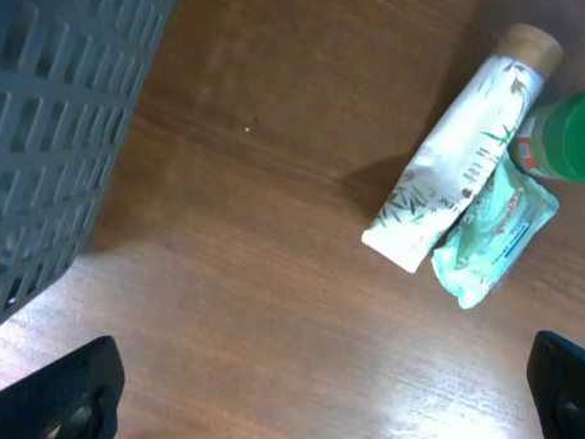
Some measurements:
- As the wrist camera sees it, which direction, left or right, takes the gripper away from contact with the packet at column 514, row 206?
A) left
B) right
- A
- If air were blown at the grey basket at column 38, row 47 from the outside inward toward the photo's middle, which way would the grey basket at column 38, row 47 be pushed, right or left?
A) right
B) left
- A
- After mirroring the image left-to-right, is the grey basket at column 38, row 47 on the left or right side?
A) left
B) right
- B
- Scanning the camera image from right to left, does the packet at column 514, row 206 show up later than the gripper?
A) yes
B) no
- B
